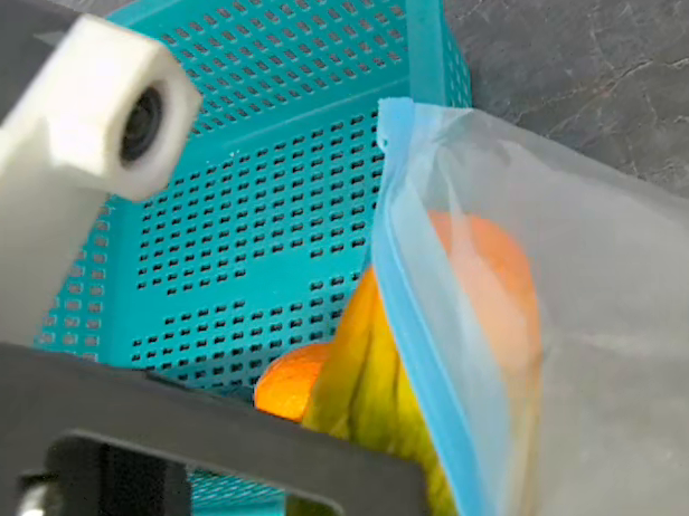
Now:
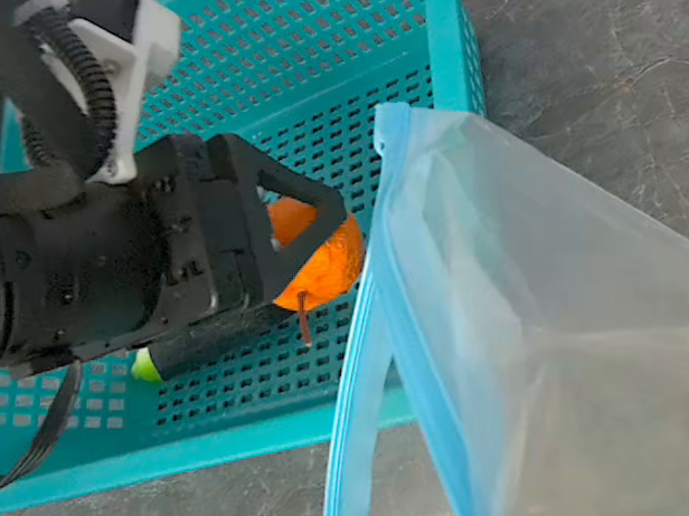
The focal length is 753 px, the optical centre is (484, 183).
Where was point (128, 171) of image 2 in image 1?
moved
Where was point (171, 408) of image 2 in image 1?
hidden
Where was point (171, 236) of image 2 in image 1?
moved
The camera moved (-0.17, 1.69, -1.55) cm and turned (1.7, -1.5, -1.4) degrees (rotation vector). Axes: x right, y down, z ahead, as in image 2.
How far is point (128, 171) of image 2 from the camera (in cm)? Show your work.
In image 1: it moved, so can't triangulate
Depth by eye ≈ 28.0 cm
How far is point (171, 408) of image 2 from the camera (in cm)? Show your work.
In image 1: hidden, so can't triangulate
Depth by eye ≈ 48.9 cm
